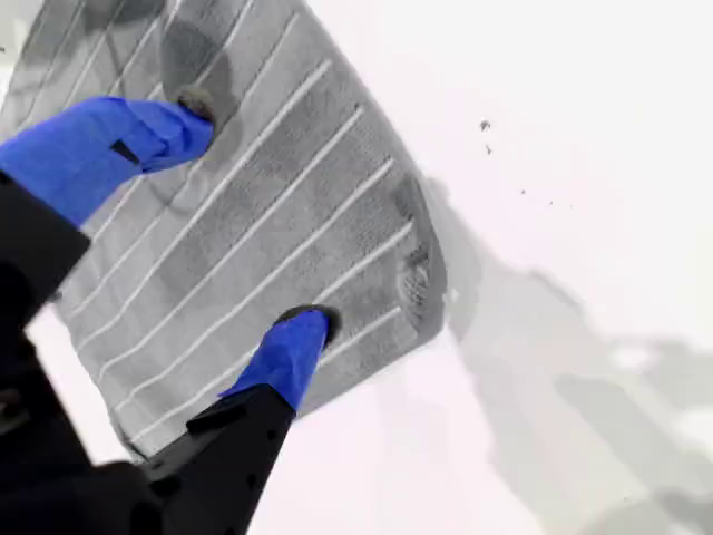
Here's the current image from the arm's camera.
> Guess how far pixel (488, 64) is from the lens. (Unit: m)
roughly 0.18 metres
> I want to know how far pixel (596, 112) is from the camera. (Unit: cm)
roughly 16 centimetres
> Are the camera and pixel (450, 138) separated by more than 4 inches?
yep
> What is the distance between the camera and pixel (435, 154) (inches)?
roughly 8 inches
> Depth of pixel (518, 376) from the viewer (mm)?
roughly 185 millimetres
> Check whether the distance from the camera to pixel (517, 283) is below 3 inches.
nope
